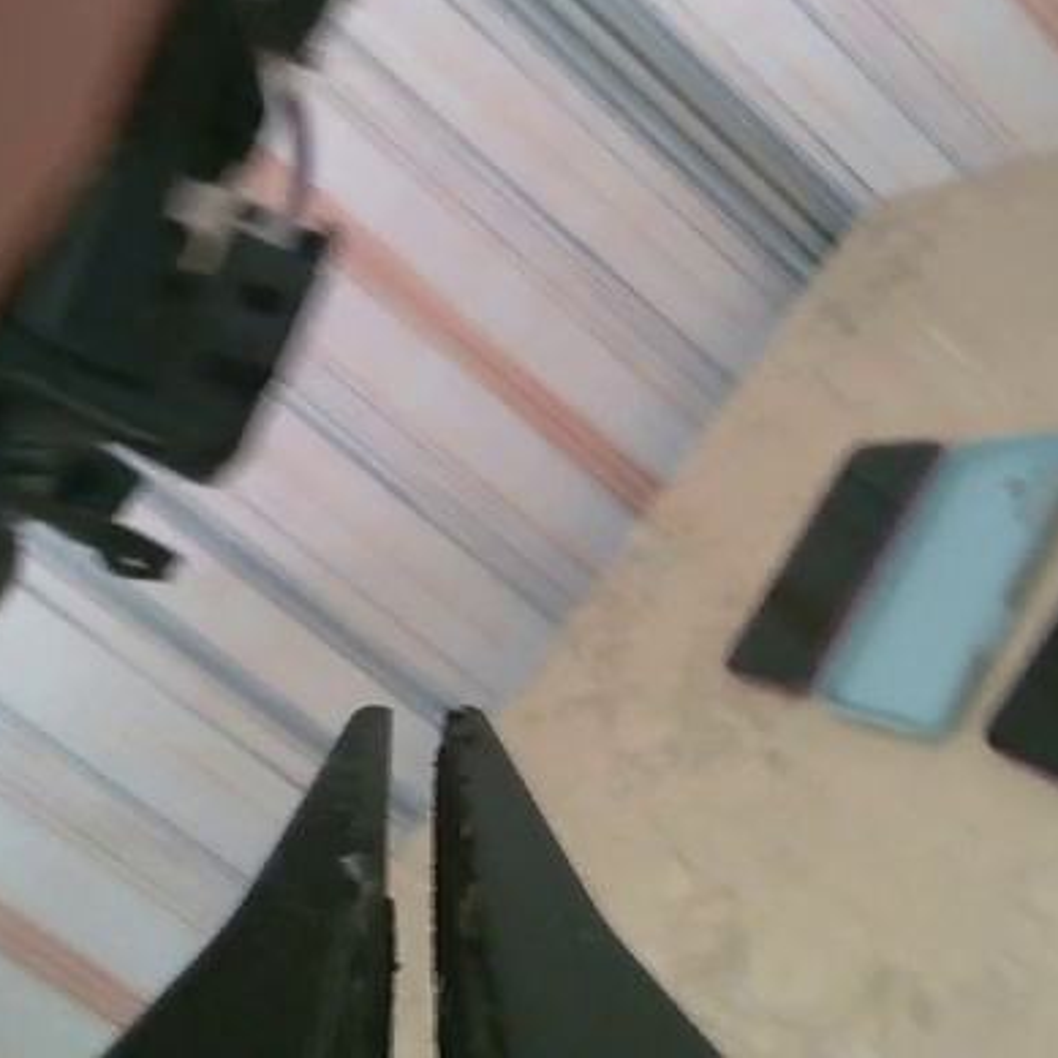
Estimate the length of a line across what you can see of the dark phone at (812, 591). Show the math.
Actual size ≈ 14.3 cm
Endpoints: (762, 681), (896, 445)
Apparent size = √((896 − 762)² + (681 − 445)²) = 271 px
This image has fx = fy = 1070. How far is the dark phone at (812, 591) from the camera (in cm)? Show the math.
Depth = focal length × actual size / apparent size = 1070 × 14.3 / 271 = 56.5 cm
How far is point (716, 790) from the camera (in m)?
0.505
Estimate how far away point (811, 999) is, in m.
0.386
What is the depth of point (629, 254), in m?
0.831
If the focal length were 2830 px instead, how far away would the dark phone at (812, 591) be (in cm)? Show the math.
Depth = focal length × actual size / apparent size = 2830 × 14.3 / 271 = 149.3 cm
